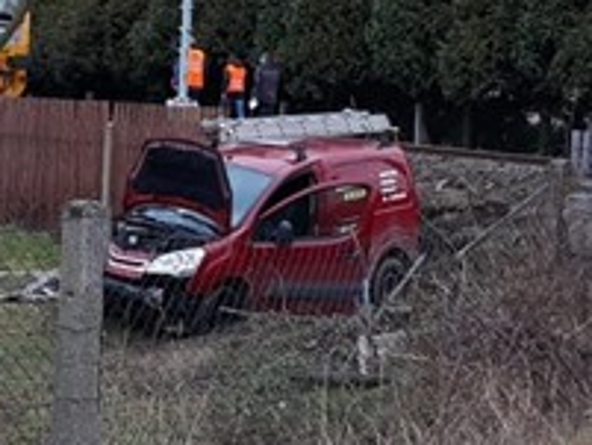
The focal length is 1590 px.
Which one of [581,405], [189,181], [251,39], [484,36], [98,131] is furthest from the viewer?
[251,39]

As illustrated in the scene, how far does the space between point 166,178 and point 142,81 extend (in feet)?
78.1

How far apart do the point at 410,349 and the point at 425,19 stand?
63.5ft

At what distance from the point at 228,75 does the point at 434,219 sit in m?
11.8

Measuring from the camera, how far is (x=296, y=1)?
105 feet

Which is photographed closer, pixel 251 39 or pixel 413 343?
pixel 413 343

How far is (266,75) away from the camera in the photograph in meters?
28.4

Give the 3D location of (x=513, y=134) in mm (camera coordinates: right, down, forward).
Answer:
(3893, -1591, 28798)

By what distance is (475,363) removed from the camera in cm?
868

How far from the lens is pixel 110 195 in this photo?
20.5 metres

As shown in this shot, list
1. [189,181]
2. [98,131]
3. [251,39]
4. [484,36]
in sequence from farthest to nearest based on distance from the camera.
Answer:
1. [251,39]
2. [484,36]
3. [98,131]
4. [189,181]

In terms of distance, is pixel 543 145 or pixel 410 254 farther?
pixel 543 145

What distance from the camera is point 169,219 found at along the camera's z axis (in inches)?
555

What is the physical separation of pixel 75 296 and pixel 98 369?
0.97 feet

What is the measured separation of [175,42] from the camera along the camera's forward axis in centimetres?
3579

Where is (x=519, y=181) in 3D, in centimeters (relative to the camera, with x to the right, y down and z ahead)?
(263, -49, 1894)

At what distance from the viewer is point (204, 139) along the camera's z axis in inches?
651

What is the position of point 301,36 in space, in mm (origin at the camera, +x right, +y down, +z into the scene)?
(112, -3688, 31531)

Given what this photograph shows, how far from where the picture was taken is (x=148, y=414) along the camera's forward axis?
750 cm

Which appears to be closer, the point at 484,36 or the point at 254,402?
the point at 254,402

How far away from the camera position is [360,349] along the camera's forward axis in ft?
33.6

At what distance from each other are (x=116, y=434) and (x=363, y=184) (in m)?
8.31

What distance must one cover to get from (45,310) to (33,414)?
7.70ft
